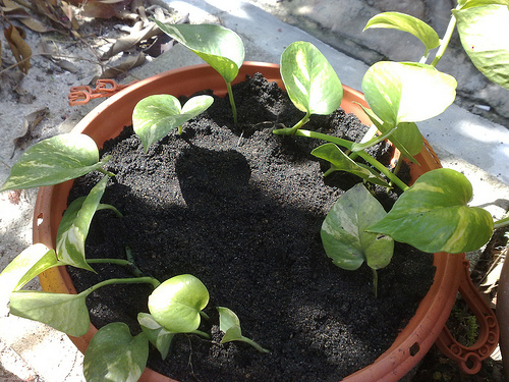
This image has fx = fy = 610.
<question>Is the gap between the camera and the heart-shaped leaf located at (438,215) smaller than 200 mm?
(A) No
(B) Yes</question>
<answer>A</answer>
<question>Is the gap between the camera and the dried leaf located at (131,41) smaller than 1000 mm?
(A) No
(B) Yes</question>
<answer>B</answer>
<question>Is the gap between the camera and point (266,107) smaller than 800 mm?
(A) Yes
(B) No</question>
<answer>A</answer>
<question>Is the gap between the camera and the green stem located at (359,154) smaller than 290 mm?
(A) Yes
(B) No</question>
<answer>B</answer>
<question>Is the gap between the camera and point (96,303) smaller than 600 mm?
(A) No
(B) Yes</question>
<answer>B</answer>
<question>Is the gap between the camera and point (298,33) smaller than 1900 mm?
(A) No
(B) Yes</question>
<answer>B</answer>
